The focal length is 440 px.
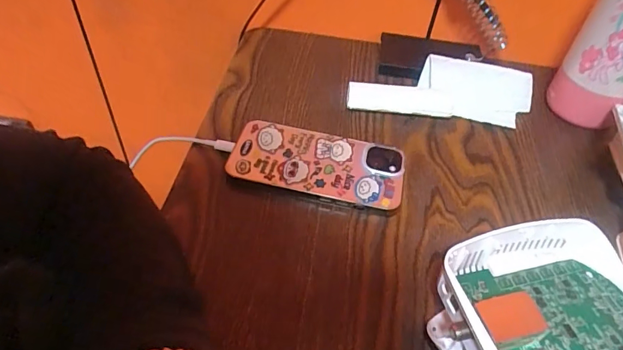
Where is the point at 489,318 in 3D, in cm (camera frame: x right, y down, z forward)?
(9.9, 7.9, 24.3)

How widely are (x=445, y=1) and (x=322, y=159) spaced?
8.15 inches

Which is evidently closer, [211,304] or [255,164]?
[211,304]

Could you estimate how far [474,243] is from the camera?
0.870ft

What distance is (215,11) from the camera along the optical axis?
47.1 centimetres

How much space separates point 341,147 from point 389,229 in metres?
0.085

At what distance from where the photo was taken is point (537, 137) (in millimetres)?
407

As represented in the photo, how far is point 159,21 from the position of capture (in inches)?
21.91

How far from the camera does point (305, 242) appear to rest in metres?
0.327

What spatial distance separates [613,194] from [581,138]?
0.215ft

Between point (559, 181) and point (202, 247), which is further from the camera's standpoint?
point (559, 181)

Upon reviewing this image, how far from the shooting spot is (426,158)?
38.9 centimetres

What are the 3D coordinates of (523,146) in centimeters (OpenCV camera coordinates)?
(19.6, -2.7, 39.9)

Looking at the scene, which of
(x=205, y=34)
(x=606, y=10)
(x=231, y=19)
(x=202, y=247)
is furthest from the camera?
(x=205, y=34)

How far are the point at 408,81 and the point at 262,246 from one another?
0.750ft

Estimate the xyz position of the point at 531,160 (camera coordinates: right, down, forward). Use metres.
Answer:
(0.196, -0.013, 0.387)

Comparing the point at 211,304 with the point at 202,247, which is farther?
the point at 202,247

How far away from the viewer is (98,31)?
632mm

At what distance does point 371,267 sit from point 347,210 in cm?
5.0

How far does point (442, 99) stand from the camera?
42.3cm

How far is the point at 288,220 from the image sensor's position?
34.4 centimetres

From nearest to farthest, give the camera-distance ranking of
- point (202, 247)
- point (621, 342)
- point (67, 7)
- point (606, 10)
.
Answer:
point (621, 342) < point (202, 247) < point (606, 10) < point (67, 7)

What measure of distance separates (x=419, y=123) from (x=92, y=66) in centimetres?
53.9
